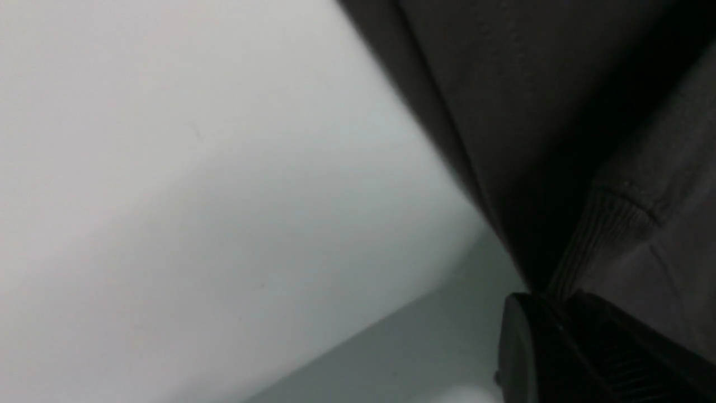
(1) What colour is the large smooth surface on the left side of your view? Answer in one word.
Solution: White
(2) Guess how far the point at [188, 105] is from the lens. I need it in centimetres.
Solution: 12.1 cm
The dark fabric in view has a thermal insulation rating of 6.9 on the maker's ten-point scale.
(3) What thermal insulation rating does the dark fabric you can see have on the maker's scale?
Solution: The dark fabric has a thermal insulation rating of 6.9 on the maker's ten-point scale.
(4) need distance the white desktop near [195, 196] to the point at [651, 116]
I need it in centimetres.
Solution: 12.1 cm
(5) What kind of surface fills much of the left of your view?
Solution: A plain, smooth, pale surface
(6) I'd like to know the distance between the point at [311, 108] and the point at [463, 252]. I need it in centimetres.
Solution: 5.9 cm
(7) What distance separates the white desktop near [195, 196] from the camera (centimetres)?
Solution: 12.9 cm
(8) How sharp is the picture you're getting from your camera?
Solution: Somewhat blurry
